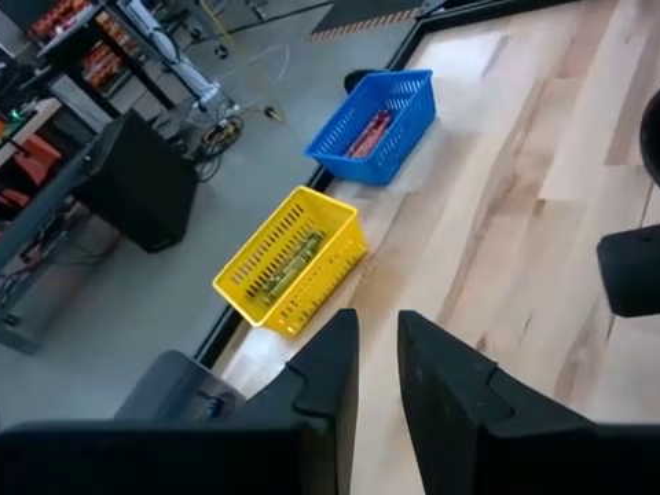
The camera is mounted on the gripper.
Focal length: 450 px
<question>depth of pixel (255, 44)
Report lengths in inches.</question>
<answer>I'd estimate 157.3 in.</answer>
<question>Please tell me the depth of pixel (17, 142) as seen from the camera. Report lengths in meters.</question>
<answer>Around 2.388 m.</answer>
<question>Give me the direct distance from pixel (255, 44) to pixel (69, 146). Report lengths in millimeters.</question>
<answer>approx 1874 mm</answer>
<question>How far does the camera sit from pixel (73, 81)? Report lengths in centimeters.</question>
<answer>299.6 cm or so.</answer>
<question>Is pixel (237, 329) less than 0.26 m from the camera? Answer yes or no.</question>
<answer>No.</answer>
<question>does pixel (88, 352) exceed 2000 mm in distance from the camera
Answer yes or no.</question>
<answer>Yes.</answer>
